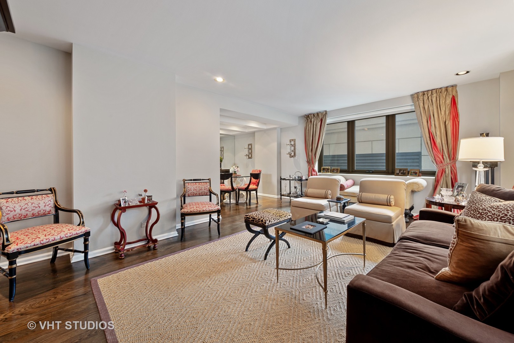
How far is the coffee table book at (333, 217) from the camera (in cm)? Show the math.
Edges: (321, 212), (352, 220)
Real span ≈ 35.8 cm
Span in pixels = √((352 - 321)² + (220 - 212)²) = 32 px
Focal length ≈ 200 px
Depth = focal length × real span / span in pixels = 200 × 35.8 / 32 = 223.7 cm
